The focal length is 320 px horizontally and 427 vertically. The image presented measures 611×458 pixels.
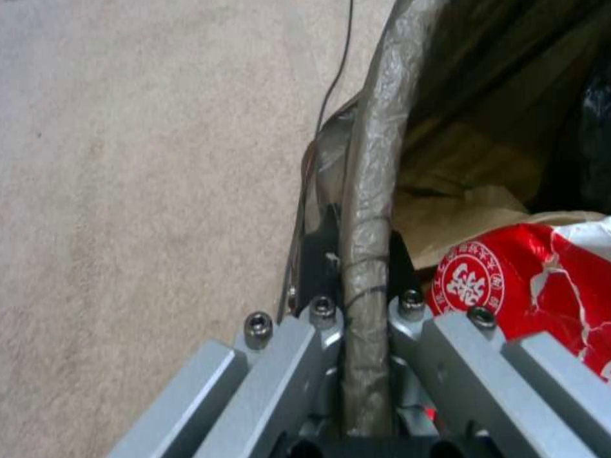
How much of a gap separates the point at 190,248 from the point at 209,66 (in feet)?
1.260

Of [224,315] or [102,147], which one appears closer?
[224,315]

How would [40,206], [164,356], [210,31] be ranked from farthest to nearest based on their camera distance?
1. [210,31]
2. [40,206]
3. [164,356]

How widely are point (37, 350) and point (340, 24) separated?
0.757 meters

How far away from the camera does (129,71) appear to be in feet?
2.447

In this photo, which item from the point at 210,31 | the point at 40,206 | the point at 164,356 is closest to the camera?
the point at 164,356

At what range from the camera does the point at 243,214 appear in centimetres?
51.7

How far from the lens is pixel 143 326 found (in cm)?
44.9

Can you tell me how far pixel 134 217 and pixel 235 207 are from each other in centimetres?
17.8

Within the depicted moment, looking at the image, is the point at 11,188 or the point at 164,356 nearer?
the point at 164,356

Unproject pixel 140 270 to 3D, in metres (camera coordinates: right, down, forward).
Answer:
(-0.257, 0.048, 0.491)

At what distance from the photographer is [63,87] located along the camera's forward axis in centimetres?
74.0

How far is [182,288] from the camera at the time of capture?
468 millimetres

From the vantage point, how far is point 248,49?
2.441 ft

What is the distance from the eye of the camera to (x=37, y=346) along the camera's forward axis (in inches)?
17.77

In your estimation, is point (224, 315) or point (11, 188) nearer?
point (224, 315)

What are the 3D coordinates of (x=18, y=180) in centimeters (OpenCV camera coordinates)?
(-56.1, -7.1, 60.9)

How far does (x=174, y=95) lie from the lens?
2.254ft

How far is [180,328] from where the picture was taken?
1.445 ft

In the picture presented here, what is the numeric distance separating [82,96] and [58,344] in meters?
0.471

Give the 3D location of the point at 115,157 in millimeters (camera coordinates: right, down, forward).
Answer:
(-371, -105, 611)

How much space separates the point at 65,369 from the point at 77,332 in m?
0.040

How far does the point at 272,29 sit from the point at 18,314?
2.166 ft
